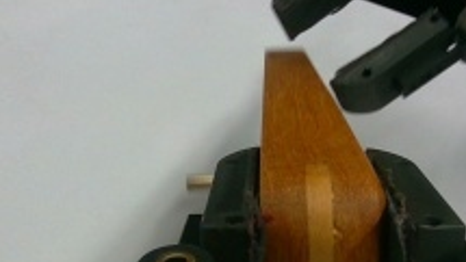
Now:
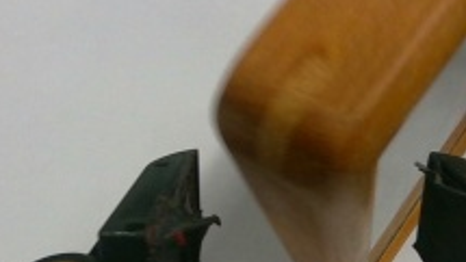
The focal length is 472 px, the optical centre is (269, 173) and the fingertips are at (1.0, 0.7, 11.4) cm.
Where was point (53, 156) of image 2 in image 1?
[83, 183]
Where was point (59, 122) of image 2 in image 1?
[90, 151]
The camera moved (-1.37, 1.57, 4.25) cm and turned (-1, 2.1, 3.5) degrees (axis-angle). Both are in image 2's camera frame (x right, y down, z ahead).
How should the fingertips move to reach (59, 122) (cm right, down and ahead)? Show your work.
In image 1: (90, 151)
Lens distortion: small
With the camera's turn undone = (90, 151) rotated by (1, -2.1, -3.5) degrees = (69, 154)
Parallax in y = 154 − 122 = 32 px
Pixels from centre = 154 − 173 = -19 px
Depth = (focal length × move down − pixels from centre × move ahead) / parallax = (472 × 1.57 − (-19) × 4.25) / 32 = (741.04 − (-80.75)) / 32 = 821.79 / 32 = 25.7 cm
Right of the camera = (x − centre x) × depth / focal length = (59 − 269) × 25.7 / 472 = -11.4 cm
Down from the camera = (y − centre y) × depth / focal length = (122 − 173) × 25.7 / 472 = -2.8 cm
From the fingertips = (right, down, depth) − fingertips = (-11.4, -2.8, 25.7) − (1.0, 0.7, 11.4) = (-12.4, -3.5, 14.3) cm
Would closing now pinch that exact spot? no
